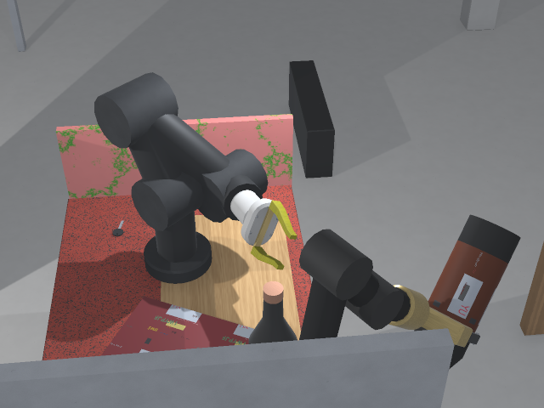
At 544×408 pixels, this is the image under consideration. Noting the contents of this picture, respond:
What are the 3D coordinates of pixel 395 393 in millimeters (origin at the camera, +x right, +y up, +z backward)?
(114, -175, -721)

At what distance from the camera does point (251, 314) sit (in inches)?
59.32

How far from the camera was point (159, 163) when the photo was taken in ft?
4.758

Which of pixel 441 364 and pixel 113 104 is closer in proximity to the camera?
pixel 441 364

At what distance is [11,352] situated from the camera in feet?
8.340

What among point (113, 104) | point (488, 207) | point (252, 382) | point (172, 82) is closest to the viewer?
point (252, 382)

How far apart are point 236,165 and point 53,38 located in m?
3.129

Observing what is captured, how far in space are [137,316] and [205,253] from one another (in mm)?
202

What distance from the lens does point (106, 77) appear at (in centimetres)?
395.4

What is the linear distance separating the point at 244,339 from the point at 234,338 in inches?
0.74

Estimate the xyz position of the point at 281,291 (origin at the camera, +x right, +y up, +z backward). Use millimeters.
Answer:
(14, -127, -1130)

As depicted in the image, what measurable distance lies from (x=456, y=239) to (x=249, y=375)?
240.9 centimetres

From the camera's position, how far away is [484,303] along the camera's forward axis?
1.069 m

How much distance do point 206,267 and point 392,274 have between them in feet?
4.510

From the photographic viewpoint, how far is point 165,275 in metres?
1.556

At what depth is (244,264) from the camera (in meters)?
1.616

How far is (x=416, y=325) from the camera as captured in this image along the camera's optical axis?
0.973 metres

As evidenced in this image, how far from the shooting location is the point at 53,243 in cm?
296.1

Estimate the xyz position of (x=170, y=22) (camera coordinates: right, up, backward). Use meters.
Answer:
(-0.579, 1.035, -4.452)

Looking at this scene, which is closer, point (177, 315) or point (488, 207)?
point (177, 315)

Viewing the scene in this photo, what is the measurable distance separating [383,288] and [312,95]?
100.15 inches

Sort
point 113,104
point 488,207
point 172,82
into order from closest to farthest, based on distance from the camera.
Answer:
point 113,104, point 488,207, point 172,82

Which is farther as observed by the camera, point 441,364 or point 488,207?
point 488,207
